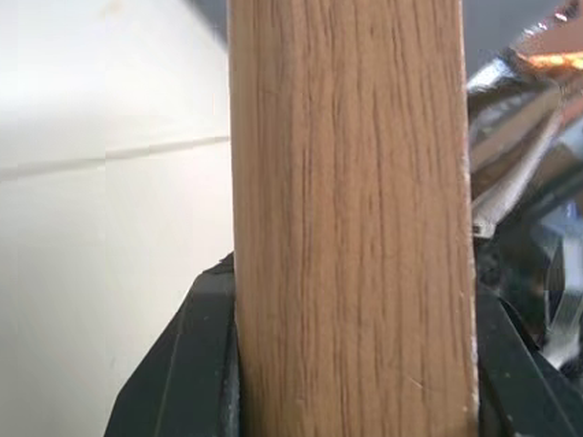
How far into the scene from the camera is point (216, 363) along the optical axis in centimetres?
6.5

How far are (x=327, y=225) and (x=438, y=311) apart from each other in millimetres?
17

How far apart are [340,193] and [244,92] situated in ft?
0.062

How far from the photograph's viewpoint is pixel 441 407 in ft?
0.204

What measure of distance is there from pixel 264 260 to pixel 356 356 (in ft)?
0.051

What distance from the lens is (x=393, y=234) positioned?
0.065 meters

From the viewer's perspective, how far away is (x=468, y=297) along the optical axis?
0.065 metres

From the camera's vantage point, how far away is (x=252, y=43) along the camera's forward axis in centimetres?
7.0

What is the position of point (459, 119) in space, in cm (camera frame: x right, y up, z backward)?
(2.1, 1.2, -6.8)

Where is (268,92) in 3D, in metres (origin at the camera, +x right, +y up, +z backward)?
(-0.003, 0.016, -0.068)

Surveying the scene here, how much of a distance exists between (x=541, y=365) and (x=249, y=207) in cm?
4.1

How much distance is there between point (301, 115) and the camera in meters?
0.067

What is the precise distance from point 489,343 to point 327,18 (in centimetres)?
4.7

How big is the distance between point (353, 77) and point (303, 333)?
0.032 meters

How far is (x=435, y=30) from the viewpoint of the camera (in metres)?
0.069

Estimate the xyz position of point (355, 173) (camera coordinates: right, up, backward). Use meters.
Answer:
(0.008, 0.005, -0.066)

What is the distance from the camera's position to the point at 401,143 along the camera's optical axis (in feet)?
0.220

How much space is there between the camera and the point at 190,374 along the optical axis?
0.209 ft
